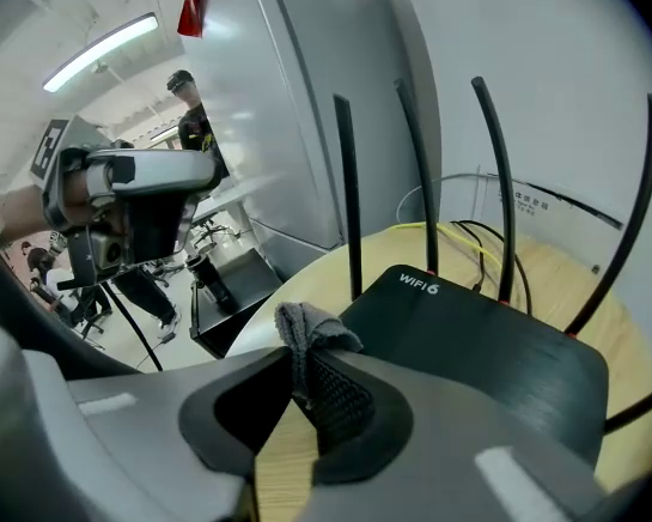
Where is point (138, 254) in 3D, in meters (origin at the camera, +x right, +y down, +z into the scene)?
(-0.163, -0.006, 0.110)

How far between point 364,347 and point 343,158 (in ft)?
0.49

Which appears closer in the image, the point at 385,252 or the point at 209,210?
the point at 385,252

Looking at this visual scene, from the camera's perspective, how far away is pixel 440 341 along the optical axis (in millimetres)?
122

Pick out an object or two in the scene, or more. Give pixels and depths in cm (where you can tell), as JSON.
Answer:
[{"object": "small grey cloth", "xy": [309, 326], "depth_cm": 10.2}, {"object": "router", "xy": [486, 360]}]

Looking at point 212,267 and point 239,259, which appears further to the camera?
point 239,259

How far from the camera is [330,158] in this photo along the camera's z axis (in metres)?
0.32

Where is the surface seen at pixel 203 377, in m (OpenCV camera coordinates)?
(-0.050, 0.049, 0.057)

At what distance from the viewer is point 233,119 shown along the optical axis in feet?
1.18

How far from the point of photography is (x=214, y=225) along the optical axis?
242.4 cm

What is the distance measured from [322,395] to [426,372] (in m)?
0.07

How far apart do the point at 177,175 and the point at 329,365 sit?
0.15 m

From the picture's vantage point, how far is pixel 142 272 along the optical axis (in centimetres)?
93.1

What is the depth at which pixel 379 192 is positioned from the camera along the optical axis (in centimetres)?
47.3

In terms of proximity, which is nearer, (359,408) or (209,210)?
(359,408)

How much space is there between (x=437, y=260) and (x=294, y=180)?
0.29 meters

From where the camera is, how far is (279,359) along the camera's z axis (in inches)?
3.34

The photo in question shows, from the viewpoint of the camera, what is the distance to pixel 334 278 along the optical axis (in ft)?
0.88
